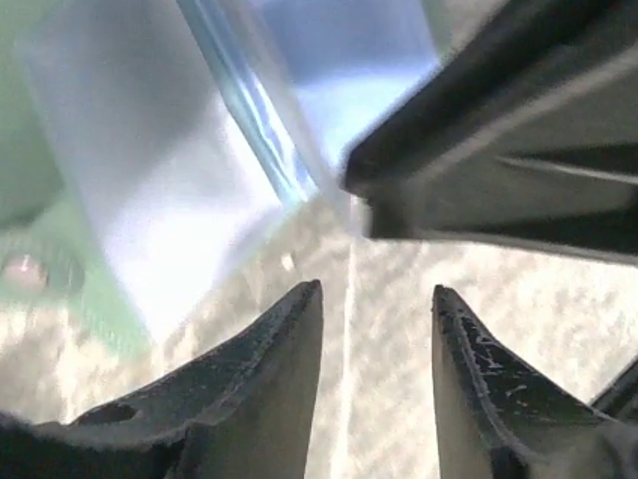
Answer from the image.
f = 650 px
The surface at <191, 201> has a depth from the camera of 21.2cm.
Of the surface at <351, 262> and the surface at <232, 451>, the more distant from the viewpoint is the surface at <351, 262>.
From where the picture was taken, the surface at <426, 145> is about 15.7cm away.
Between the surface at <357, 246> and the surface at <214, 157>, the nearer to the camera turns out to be the surface at <214, 157>.
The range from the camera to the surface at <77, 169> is 19.1cm.
